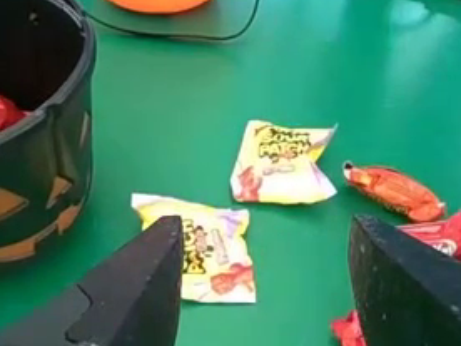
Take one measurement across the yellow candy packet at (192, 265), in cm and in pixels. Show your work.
Actual size ≈ 6.1 cm
Edges: (191, 299), (195, 204)
Size in pixels = √((195 − 191)² + (299 − 204)²) = 95 px
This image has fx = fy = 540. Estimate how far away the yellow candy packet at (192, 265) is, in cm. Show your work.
Depth = focal length × actual size ÷ size in pixels = 540 × 6.1 ÷ 95 = 34.7 cm
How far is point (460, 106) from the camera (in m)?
0.473
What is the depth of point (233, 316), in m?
0.327
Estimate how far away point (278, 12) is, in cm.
56.1
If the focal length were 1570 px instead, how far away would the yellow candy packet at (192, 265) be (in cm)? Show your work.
Depth = focal length × actual size ÷ size in pixels = 1570 × 6.1 ÷ 95 = 100.8 cm
